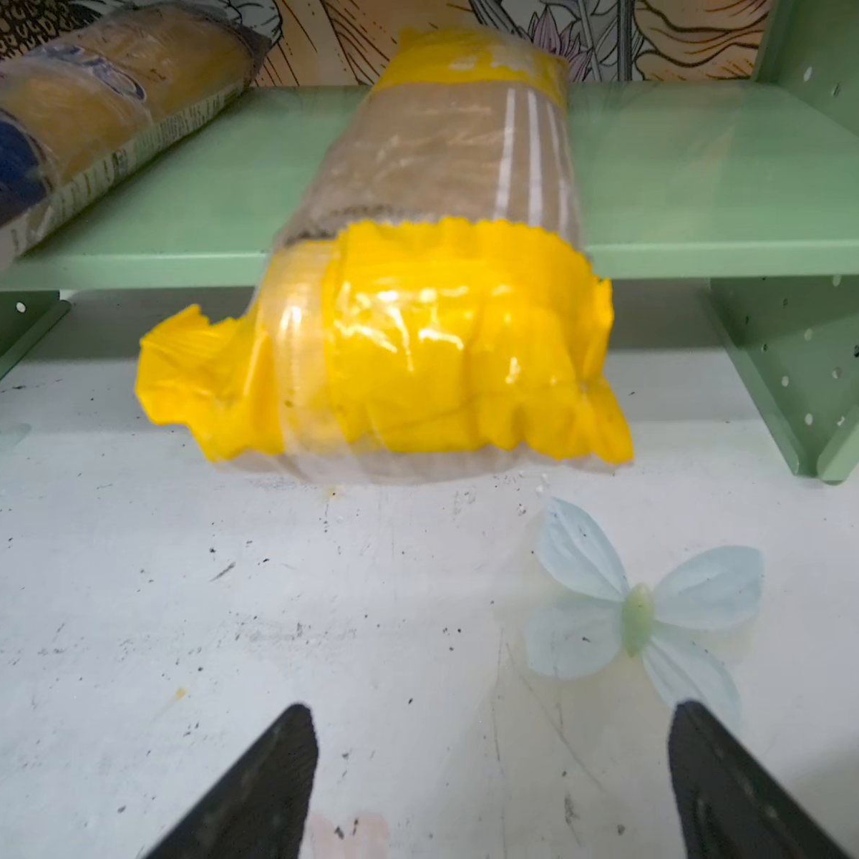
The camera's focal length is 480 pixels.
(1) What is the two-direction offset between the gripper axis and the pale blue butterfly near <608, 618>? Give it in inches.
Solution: 2.0 in right and 2.5 in down
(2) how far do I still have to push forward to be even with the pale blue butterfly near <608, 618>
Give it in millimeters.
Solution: 93 mm
